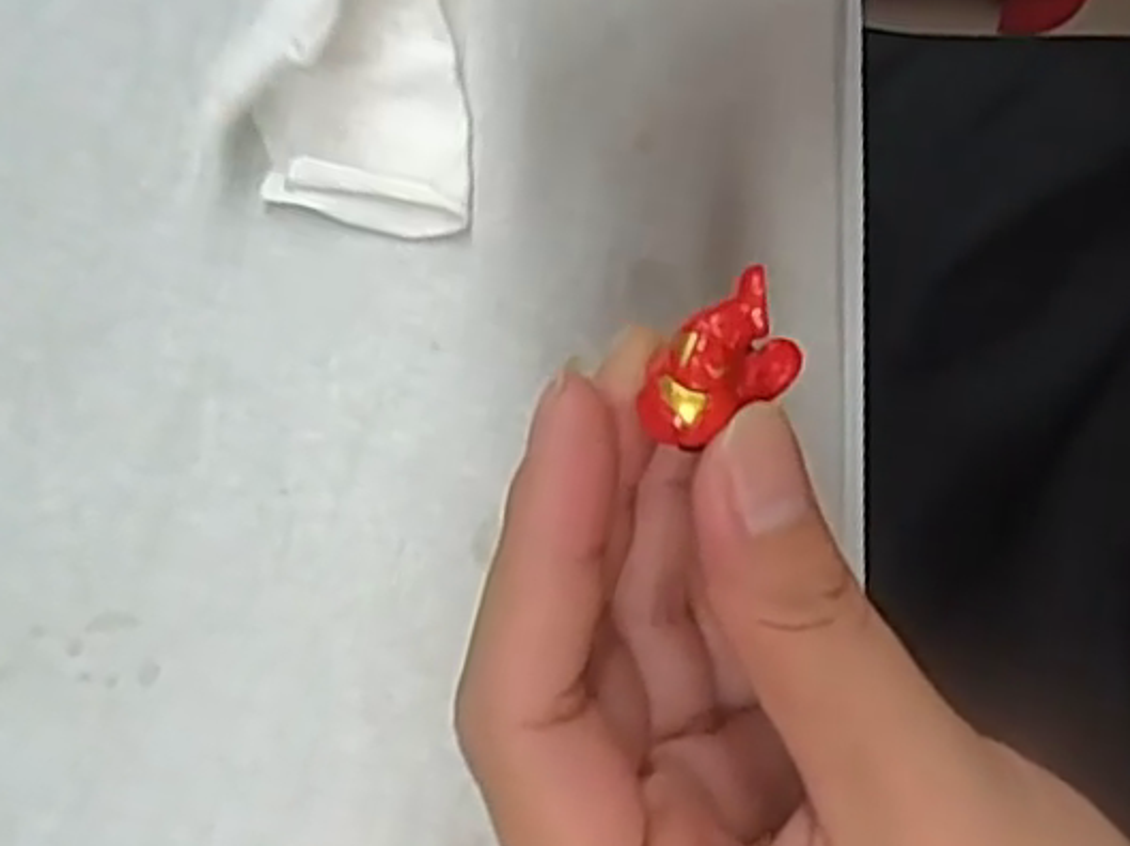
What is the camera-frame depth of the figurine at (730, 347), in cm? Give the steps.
Edge pixels: (639, 421), (768, 309)
Physical size across the line of sight: about 2.2 cm
Apparent size = sqrt((768 - 639)^2 + (421 - 309)^2) = 171 px
Focal length: about 1310 px
Distance = focal length * physical size / apparent size = 1310 * 2.2 / 171 = 16.9 cm
